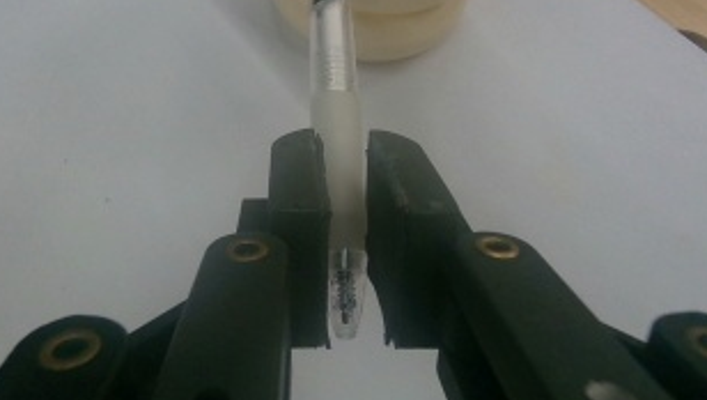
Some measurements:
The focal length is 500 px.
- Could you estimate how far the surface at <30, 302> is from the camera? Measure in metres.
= 0.184
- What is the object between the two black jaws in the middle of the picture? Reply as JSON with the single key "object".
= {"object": "pen"}
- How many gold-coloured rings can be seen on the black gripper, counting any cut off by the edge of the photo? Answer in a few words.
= Four gold rings
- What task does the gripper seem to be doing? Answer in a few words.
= Grasping or releasing a pen
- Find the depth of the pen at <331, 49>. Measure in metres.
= 0.117
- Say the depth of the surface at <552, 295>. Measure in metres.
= 0.067
